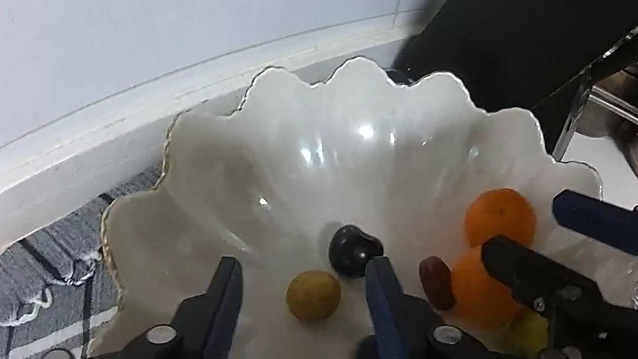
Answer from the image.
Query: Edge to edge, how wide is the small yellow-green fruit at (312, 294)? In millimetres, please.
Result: Looks like 28mm.
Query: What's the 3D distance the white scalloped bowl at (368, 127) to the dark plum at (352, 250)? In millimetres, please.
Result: It comes to 87mm.
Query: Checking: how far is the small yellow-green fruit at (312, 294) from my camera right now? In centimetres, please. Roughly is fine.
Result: Estimated at 17cm.
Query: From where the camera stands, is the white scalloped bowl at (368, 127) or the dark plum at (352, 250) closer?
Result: The dark plum is in front.
